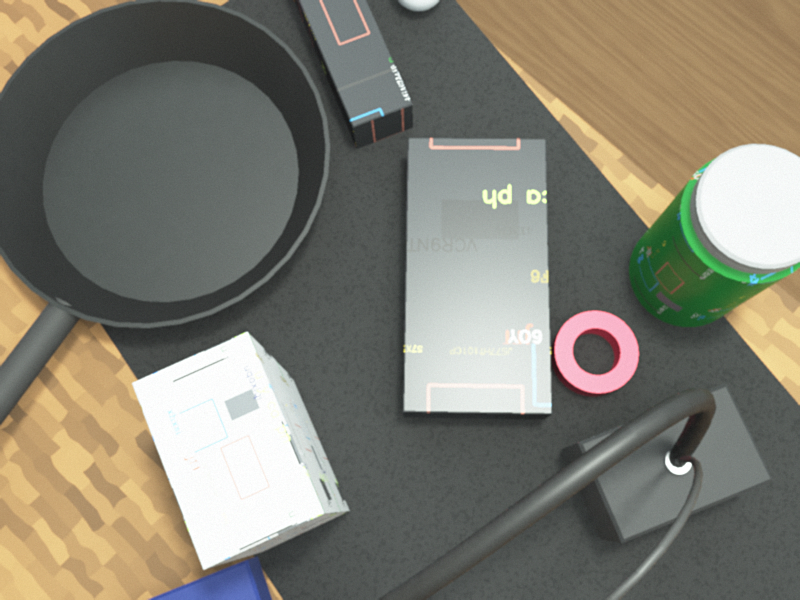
1. Camera distance of the pan at column 152, row 170 (mm)? Leave out the unit.
618
2. depth of the jar at column 721, row 237
Measure in mm. Leave out the unit.
450
3. i need the depth for the surface at column 259, row 110
Measure in mm. Leave out the unit.
627
4. Depth estimate for the box at column 238, row 450, please. Measure in mm. Leave out the unit.
416
5. Now determine: the surface at column 378, row 58 or the surface at column 244, row 351, which is farther from the camera?
surface at column 378, row 58
6. the depth at the surface at column 798, row 193 (mm)? Leave out the unit.
455
7. Straight-line distance, the pan at column 152, row 170 to the jar at column 721, row 237 (mm)? Leave out the unit.
393
